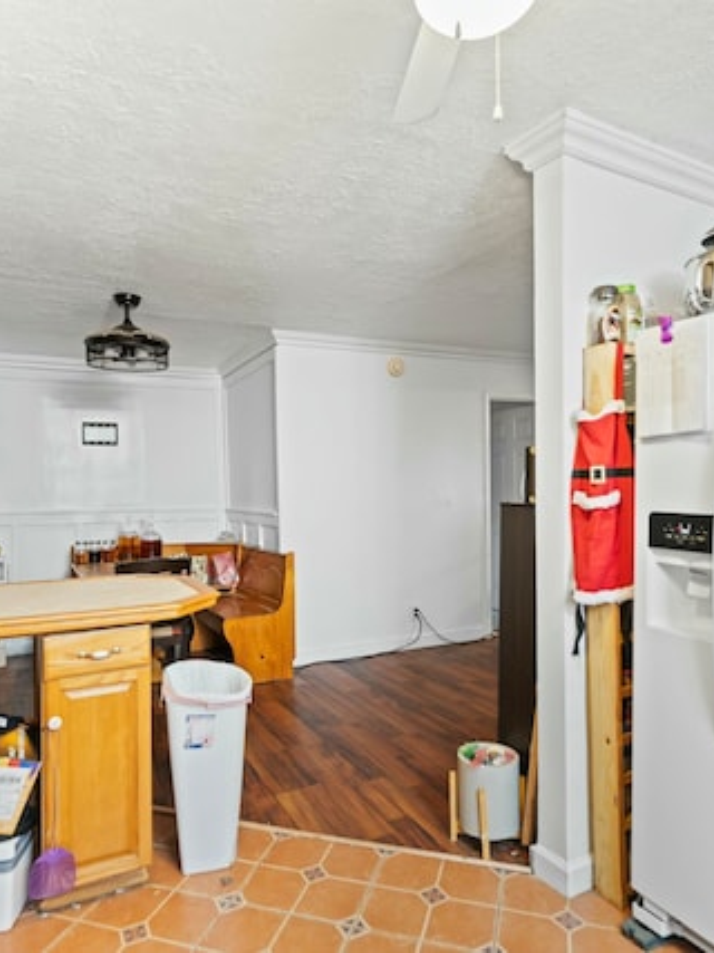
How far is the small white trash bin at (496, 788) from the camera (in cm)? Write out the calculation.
Edge pixels: (493, 742), (493, 842)
Physical span: about 35.1 cm
Apparent span = 842 - 742 = 100 px
Focal length: about 630 px
Distance = focal length * physical span / apparent span = 630 * 35.1 / 100 = 221.1 cm
